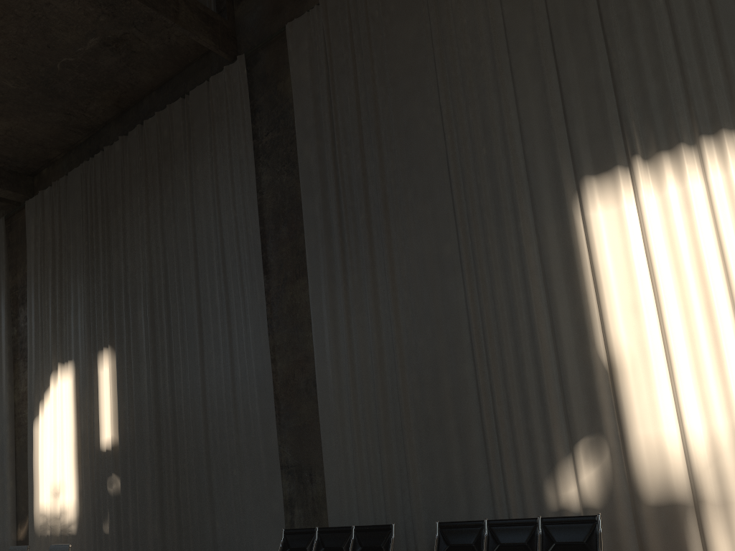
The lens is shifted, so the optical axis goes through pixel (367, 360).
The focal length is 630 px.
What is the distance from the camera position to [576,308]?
7035 mm

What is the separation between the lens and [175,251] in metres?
11.5

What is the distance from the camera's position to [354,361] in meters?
8.86

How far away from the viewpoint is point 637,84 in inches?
270

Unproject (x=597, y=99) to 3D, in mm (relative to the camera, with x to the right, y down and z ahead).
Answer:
(2584, -2938, 7086)

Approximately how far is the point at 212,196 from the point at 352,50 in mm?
3434

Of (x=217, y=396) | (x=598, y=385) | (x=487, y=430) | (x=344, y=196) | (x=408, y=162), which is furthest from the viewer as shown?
(x=217, y=396)

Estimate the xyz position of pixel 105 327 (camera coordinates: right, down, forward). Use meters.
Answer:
(-5.26, -0.67, 12.68)

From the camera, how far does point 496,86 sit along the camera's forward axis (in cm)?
788

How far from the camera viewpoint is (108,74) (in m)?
12.0

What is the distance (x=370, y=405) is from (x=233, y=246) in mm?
3914

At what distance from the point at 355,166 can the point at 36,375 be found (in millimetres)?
9460

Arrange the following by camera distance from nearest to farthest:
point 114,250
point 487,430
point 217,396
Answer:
point 487,430 → point 217,396 → point 114,250

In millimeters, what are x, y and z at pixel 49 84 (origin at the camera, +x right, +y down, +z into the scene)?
(-6079, -5293, 12072)

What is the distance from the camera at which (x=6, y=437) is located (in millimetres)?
14825

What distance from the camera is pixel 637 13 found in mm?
6891

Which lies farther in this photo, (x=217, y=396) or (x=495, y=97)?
(x=217, y=396)

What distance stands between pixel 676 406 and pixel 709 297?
1130 millimetres

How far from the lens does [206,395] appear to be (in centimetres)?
1070

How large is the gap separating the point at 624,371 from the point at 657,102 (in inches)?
113

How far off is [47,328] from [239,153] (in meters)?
6.68

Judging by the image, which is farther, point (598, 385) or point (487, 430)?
point (487, 430)

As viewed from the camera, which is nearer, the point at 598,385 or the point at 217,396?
the point at 598,385
